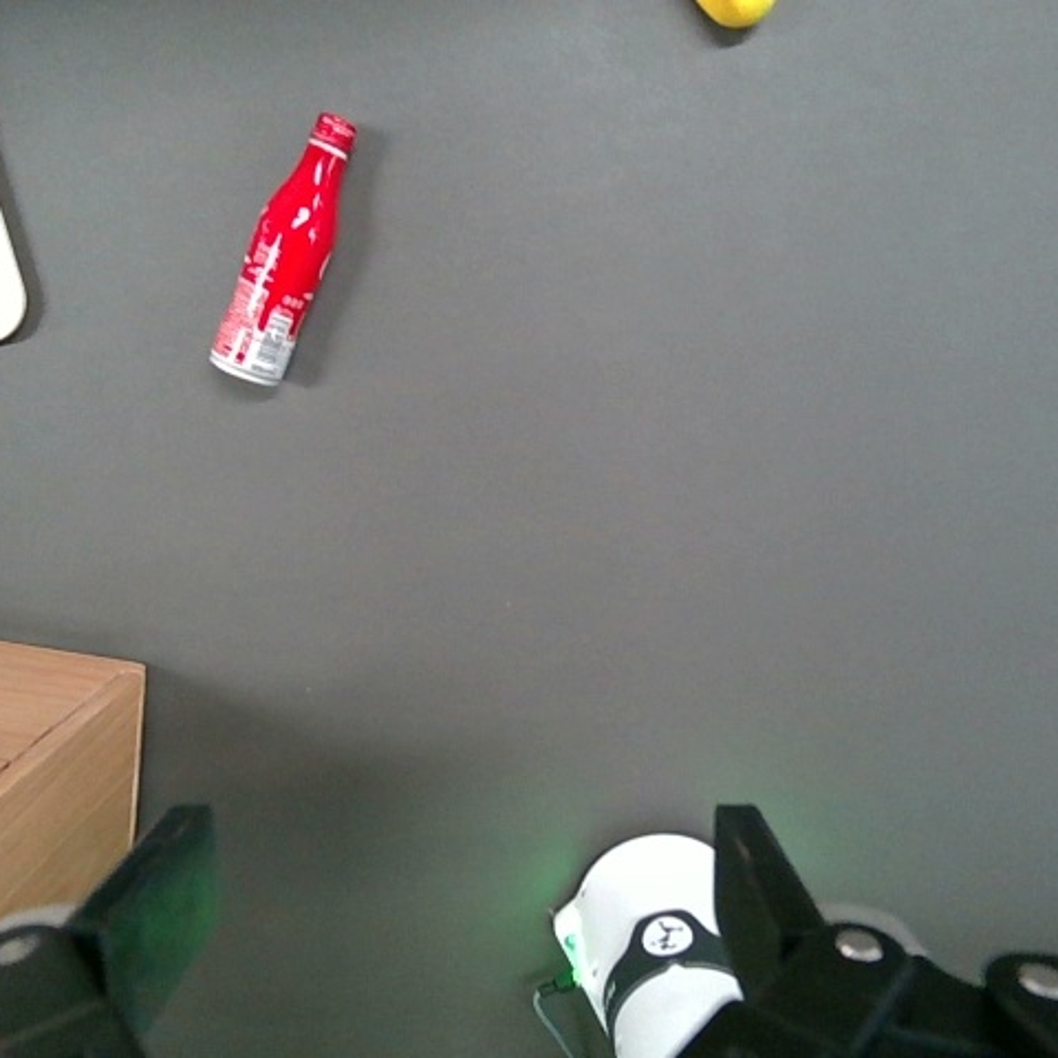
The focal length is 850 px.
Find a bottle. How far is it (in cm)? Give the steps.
Pixel: (289, 252)
Opposite edges: (242, 375), (339, 118)
Size in pixels = sqrt((339 - 242)^2 + (375 - 118)^2) = 275 px
Actual size: about 18.9 cm
Distance = focal length * actual size / size in pixels = 850 * 18.9 / 275 = 58.4 cm
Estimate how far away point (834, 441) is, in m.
0.655
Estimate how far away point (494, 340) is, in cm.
63.7
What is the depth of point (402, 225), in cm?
62.0
